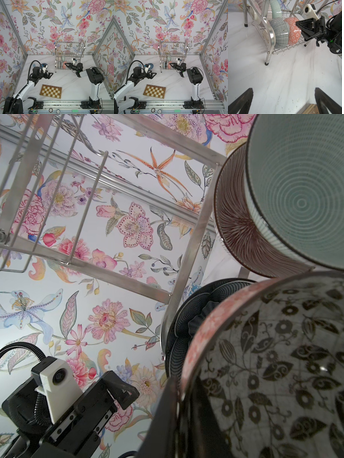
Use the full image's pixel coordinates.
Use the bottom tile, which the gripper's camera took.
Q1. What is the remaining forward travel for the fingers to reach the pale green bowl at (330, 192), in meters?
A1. 0.087 m

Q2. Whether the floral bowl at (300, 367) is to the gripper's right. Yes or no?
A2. Yes

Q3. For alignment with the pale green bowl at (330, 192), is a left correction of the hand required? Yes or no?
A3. No

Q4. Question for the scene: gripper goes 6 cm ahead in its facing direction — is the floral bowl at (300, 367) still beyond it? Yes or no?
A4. No

